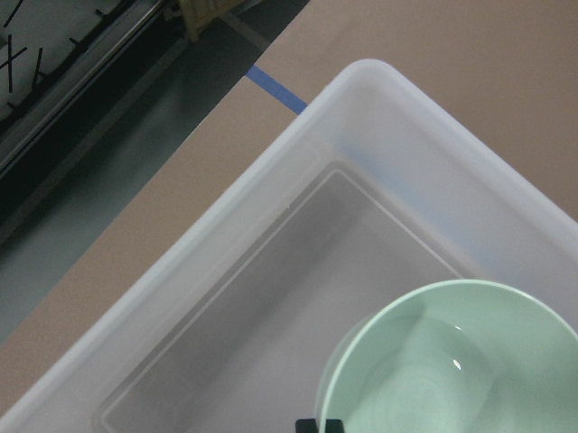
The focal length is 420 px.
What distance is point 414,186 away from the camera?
24.7 centimetres

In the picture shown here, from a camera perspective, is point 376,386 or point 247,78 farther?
point 247,78

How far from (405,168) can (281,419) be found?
0.163 m

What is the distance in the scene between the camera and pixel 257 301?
25.9 centimetres

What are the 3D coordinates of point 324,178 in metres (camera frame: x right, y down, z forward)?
(0.023, -0.027, 0.276)

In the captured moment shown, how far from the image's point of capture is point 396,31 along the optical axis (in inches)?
11.76

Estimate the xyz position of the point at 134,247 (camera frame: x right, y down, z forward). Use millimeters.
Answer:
(-97, 18, 263)

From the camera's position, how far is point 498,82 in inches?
11.59

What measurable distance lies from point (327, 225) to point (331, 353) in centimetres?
7.9

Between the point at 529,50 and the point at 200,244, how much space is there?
10.73 inches

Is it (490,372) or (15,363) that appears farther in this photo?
(15,363)

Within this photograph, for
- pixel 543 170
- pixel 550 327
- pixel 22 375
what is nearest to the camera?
pixel 550 327

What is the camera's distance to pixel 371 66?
192 millimetres

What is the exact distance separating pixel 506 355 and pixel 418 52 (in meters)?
0.205

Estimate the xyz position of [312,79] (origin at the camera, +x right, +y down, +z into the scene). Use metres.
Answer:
(0.016, -0.096, 0.289)

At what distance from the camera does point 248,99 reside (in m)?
0.284

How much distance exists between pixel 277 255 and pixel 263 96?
0.109m

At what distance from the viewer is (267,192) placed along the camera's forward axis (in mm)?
246

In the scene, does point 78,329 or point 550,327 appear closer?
point 550,327

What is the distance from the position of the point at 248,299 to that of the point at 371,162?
0.374 feet

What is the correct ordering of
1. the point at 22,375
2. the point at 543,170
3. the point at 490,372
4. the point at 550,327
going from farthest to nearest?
the point at 543,170 > the point at 22,375 > the point at 490,372 > the point at 550,327

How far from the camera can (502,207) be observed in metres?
0.197

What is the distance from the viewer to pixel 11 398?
9.59 inches
